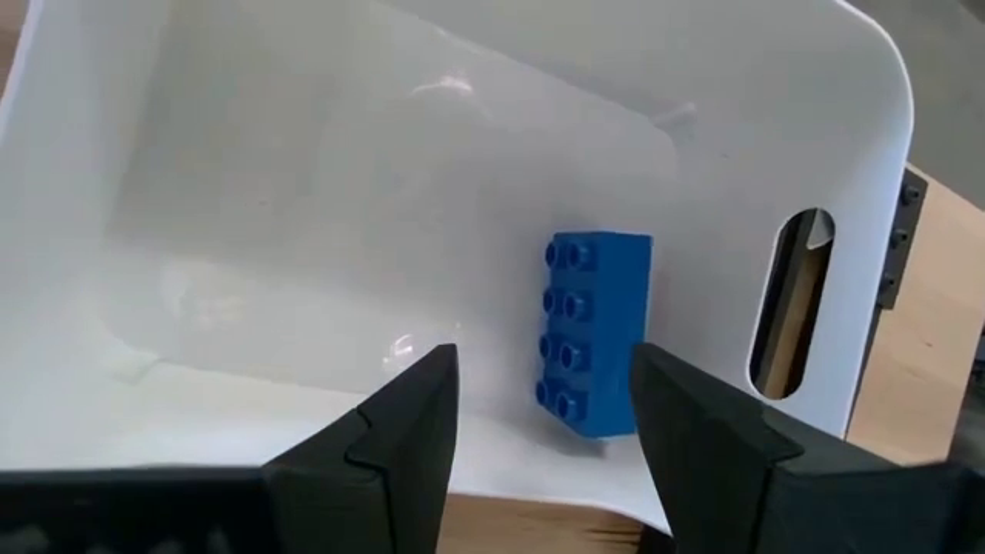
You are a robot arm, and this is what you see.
Is the blue brick at (x=594, y=331) too wide for a parallel gripper with a 0.02 m stroke? Answer: Yes
To reach the white tray at (x=308, y=216), which way would the blue brick at (x=594, y=331) need to slide across the image, right or left? Answer: Left
Which direction in the image, down or up, should the white tray at (x=308, y=216) be moved toward the blue brick at (x=594, y=331)? Answer: Down
